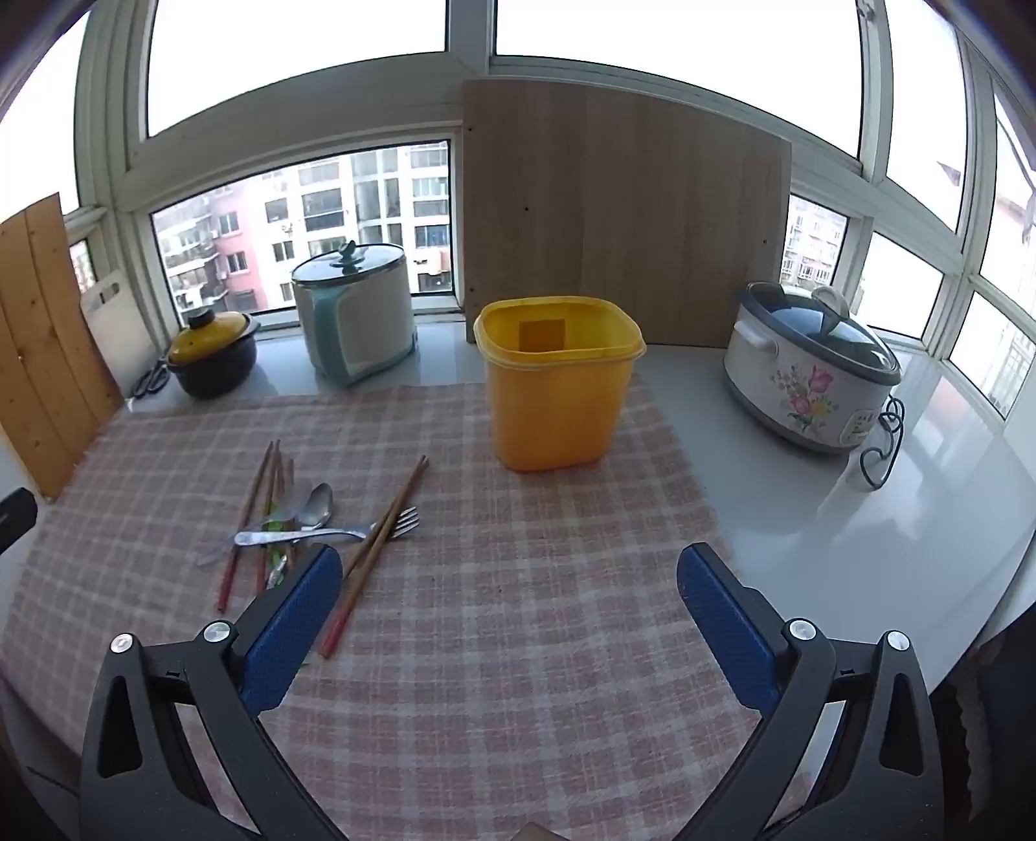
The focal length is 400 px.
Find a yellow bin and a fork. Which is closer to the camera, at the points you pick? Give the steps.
Yellow bin: at (559, 357), depth ≈ 30.3 cm
Fork: at (408, 521), depth ≈ 35.0 cm
Compare the depths: 30.3 < 35.0
Closer to the camera: yellow bin
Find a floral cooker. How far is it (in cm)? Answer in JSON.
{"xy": [807, 369], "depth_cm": 36.3}
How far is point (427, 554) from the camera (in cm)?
32.6
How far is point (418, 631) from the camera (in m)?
0.272
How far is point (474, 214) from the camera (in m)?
0.504
